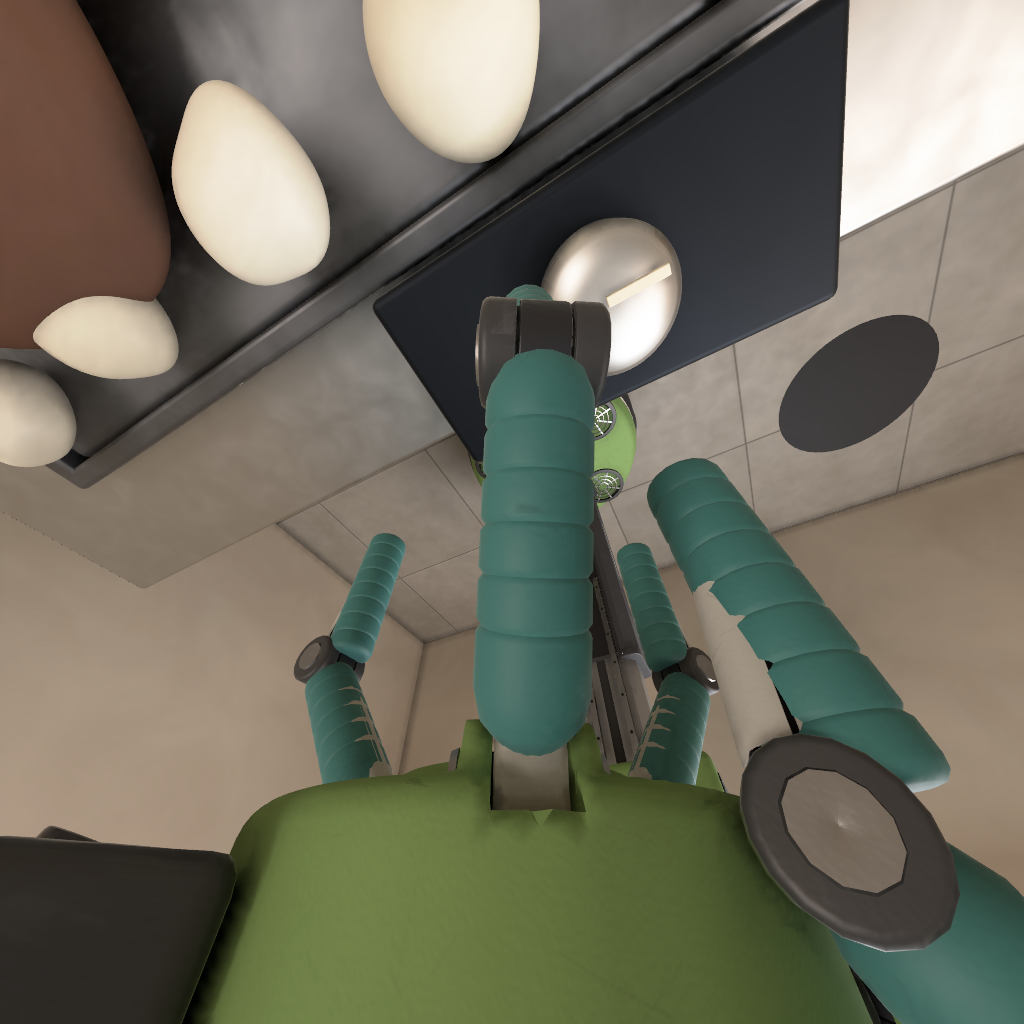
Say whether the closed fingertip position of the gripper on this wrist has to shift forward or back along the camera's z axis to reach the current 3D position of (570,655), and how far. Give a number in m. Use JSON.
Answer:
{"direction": "back", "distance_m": 0.093}

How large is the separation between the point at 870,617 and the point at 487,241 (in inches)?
68.43

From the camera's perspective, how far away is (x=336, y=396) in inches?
17.64

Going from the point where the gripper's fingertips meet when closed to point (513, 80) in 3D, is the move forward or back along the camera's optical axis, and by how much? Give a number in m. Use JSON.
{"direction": "forward", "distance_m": 0.097}

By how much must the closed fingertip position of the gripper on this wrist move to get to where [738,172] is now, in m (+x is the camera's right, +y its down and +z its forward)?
(0.159, -0.233, 0.127)

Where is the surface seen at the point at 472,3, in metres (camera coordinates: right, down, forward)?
(-0.021, -0.276, 0.197)

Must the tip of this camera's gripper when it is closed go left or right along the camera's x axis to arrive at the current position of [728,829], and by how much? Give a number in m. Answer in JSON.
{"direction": "right", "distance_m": 0.020}

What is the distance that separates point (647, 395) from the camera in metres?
1.272

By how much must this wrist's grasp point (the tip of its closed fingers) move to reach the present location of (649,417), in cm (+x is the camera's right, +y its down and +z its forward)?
(49.9, -33.6, 119.3)

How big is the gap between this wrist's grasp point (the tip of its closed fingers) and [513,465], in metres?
0.090

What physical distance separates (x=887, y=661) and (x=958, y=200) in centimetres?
132.5

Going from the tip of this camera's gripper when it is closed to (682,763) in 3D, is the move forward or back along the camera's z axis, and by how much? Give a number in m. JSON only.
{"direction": "back", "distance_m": 0.046}

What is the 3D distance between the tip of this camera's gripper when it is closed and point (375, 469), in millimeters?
434

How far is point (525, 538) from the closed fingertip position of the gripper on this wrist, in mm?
93

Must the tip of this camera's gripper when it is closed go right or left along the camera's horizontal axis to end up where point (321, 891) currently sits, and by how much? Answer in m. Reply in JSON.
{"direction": "left", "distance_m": 0.018}

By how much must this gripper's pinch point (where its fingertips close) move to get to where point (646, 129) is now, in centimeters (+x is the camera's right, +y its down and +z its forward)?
(8.9, -25.0, 11.4)

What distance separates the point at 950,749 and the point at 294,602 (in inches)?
87.47

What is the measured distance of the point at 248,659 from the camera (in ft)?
4.294

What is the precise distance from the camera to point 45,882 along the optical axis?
1.12 inches

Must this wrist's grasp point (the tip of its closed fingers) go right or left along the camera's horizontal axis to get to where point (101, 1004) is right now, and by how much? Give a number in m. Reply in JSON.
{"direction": "left", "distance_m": 0.032}
